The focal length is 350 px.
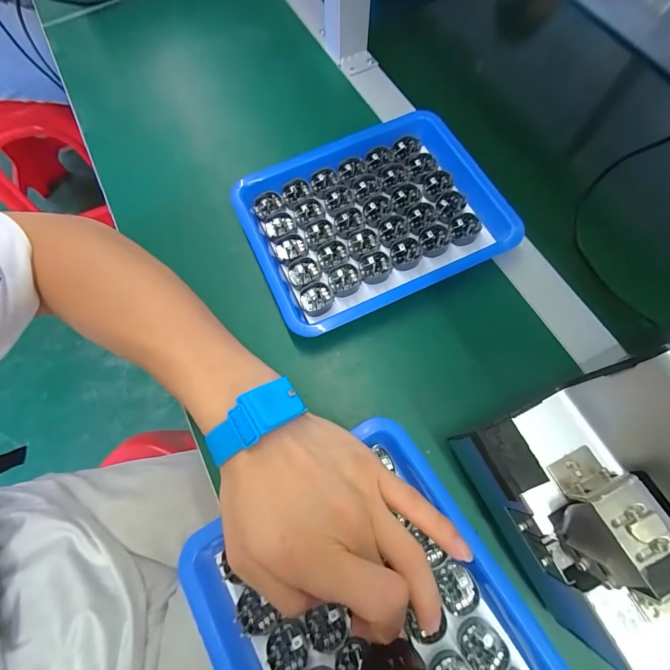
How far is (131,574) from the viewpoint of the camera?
1.036 ft

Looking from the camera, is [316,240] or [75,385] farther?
[75,385]

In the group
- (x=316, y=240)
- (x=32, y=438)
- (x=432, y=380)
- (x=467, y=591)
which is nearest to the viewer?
(x=467, y=591)

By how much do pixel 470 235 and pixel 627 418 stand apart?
186mm

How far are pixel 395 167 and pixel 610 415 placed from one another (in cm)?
27.0

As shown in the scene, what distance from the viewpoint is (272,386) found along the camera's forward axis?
0.691 ft

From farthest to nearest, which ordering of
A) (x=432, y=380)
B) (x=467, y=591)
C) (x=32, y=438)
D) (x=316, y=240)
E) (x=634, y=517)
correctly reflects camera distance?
(x=32, y=438), (x=316, y=240), (x=432, y=380), (x=467, y=591), (x=634, y=517)

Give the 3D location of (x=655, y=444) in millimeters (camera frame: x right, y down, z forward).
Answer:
(160, 55, 176)

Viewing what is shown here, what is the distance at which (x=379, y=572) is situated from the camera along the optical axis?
0.167 metres

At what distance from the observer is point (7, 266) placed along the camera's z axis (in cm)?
23.3

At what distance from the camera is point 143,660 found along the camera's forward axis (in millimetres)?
284

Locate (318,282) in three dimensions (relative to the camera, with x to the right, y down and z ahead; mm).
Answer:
(-14, -44, 299)

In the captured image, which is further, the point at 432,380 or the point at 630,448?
the point at 432,380

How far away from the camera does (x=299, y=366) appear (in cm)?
29.1

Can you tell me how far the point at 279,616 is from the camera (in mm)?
222

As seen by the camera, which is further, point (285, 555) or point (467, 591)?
point (467, 591)

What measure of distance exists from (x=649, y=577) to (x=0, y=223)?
41.5 cm

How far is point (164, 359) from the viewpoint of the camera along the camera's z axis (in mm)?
227

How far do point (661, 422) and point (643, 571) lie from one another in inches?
2.77

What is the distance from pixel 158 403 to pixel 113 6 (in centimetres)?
88.3

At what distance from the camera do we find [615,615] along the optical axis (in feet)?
0.530

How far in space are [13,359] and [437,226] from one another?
54.53 inches

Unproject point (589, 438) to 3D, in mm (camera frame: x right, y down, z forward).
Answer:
(134, 54, 185)
